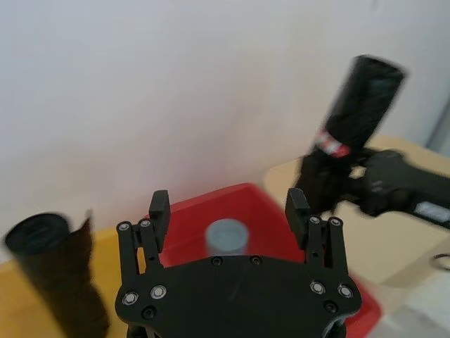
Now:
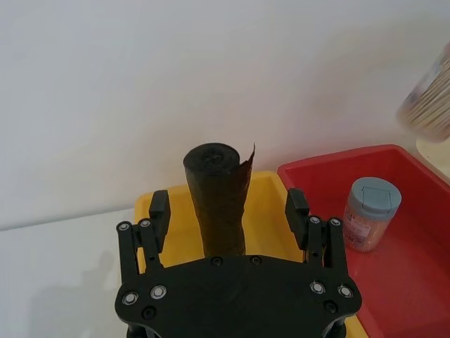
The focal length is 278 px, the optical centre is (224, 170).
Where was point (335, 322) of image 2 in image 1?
on the gripper
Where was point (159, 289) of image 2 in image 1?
on the gripper
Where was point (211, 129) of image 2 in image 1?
[33, 200]
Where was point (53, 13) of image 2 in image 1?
out of view
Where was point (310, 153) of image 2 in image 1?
hidden
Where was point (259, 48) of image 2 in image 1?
[76, 116]
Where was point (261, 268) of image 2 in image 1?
on the gripper
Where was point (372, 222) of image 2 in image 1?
hidden
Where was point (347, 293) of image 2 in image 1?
on the gripper
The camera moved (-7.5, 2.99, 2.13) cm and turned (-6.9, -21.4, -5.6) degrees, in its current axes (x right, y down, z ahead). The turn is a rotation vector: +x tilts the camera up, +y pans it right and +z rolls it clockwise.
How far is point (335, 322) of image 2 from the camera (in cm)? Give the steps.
In image 1: it moves with the camera, so can't triangulate
Estimated depth ≈ 10.0 cm
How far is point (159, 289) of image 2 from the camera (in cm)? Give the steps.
In image 1: it moves with the camera, so can't triangulate
Estimated depth ≈ 10.5 cm
